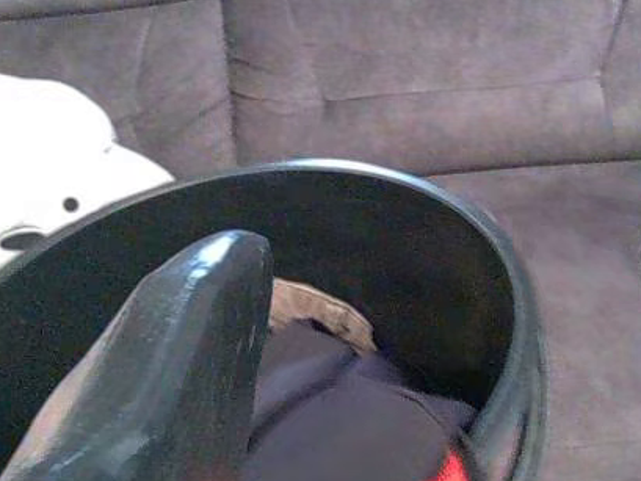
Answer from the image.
### What's the z-distance of the surface at column 185, row 403 from the camera in centimetres?
6.2 cm

### The surface at column 217, row 314 or the surface at column 359, row 144, farther from camera?
The surface at column 359, row 144

### In terms of distance from the camera, does the surface at column 566, row 13 exceed the surface at column 74, row 232? (Y/N)
Y

### Please estimate how far the surface at column 140, row 340 lies from the surface at column 566, row 13. Answer in centimetres.
97.8 cm

### Of the two, the surface at column 140, row 340 and the surface at column 47, row 216, which is closest to the camera?
The surface at column 140, row 340

### Report the point-to-point distance between the surface at column 185, row 403 and the surface at column 359, row 144. Answer in centimetres.
91.2 cm

